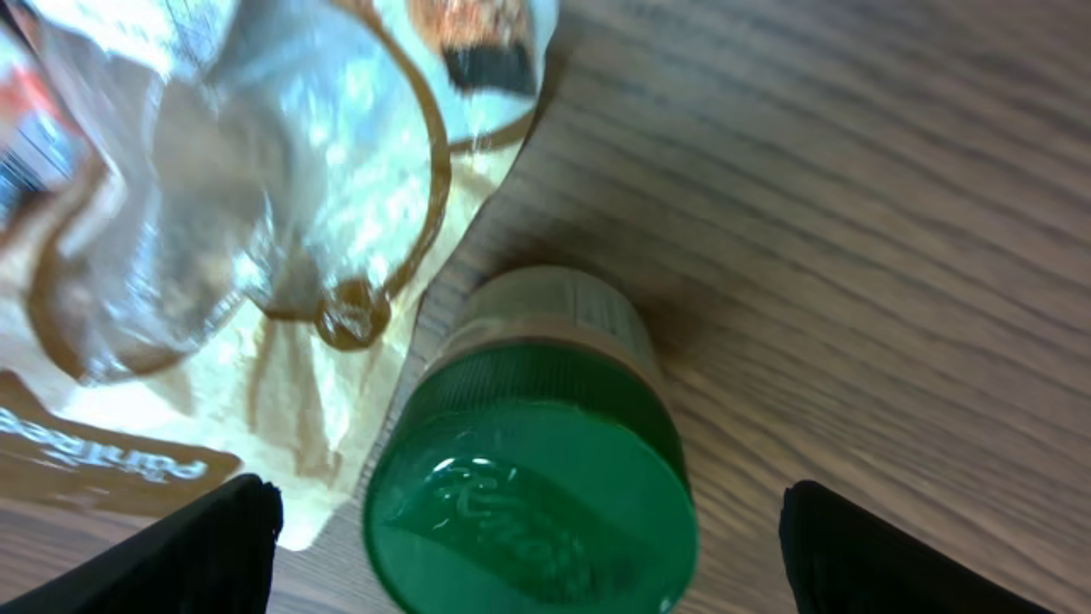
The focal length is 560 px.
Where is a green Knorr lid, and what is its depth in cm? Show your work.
Position in the image: (532, 519)
Edge pixels: (374, 478), (684, 478)
Apparent span = 684 - 374 = 310 px
Actual span ≈ 5.6 cm
Depth = focal length × actual span / apparent span = 560 × 5.6 / 310 = 10.1 cm
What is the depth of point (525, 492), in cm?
9.7
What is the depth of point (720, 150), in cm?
16.0
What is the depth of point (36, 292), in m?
0.154
